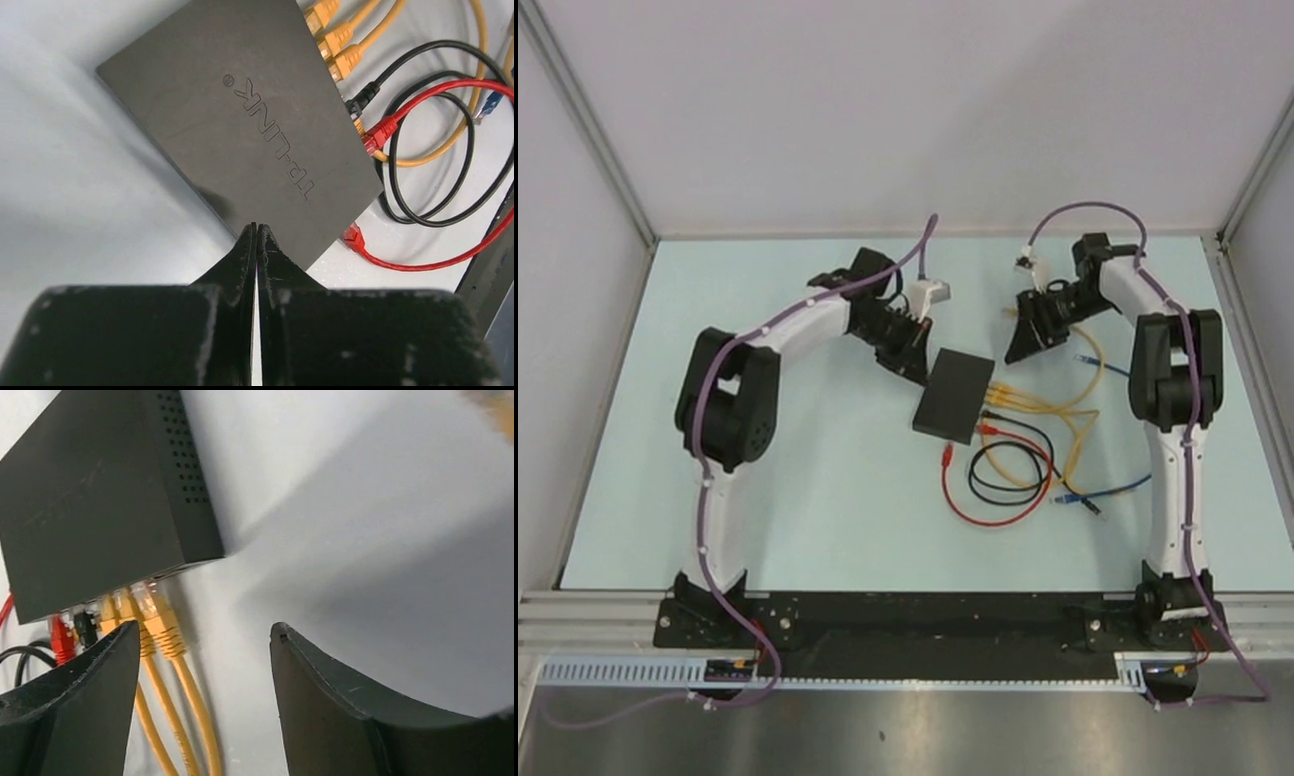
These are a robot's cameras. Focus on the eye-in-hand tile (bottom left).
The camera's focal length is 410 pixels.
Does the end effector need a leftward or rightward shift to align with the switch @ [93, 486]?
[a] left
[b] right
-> a
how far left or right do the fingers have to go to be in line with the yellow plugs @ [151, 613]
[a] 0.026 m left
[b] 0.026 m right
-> a
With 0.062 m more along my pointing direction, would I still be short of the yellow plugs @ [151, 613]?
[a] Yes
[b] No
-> b
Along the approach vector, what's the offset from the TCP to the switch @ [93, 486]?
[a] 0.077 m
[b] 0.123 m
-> a
